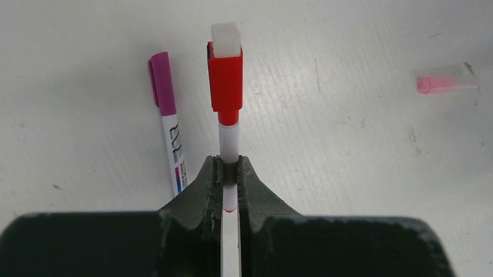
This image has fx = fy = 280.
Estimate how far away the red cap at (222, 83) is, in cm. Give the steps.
True size ≈ 1.1 cm
Opposite edges: (210, 83), (241, 83)
Apparent size = 241 - 210 = 31 px
Depth = focal length · true size / apparent size = 280 · 1.1 / 31 = 9.9 cm
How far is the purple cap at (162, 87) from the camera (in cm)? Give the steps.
True size ≈ 4.0 cm
Opposite edges: (157, 54), (166, 115)
Apparent size = √((166 - 157)² + (115 - 54)²) = 62 px
Depth = focal length · true size / apparent size = 280 · 4.0 / 62 = 18.1 cm
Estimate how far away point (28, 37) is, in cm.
18.1
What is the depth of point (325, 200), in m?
0.215
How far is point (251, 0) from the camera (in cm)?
19.1
